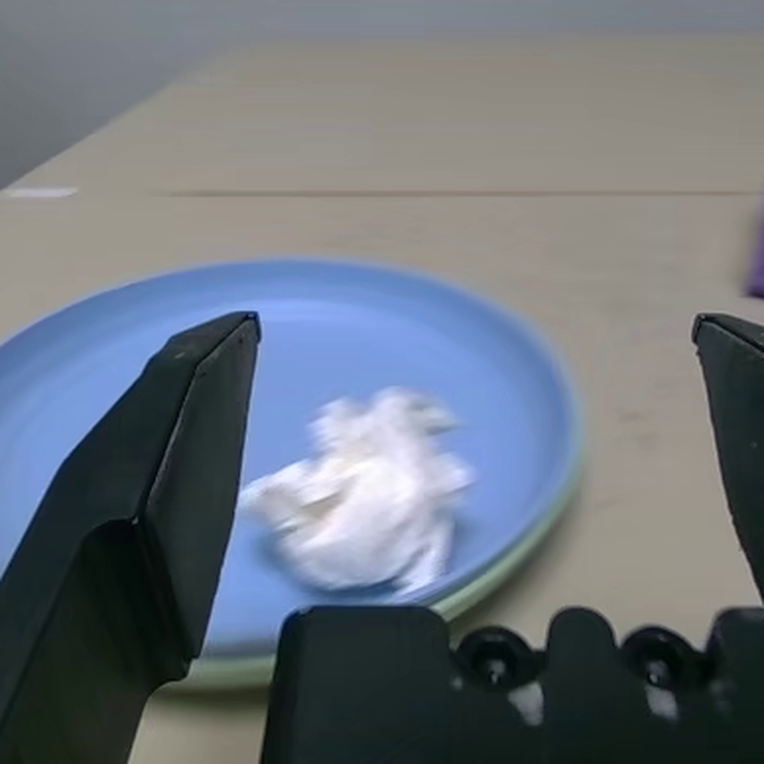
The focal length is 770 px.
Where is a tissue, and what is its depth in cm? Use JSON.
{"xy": [359, 487], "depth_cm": 18.5}
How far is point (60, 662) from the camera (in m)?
0.067
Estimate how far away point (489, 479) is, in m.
0.223
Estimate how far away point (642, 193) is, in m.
0.477
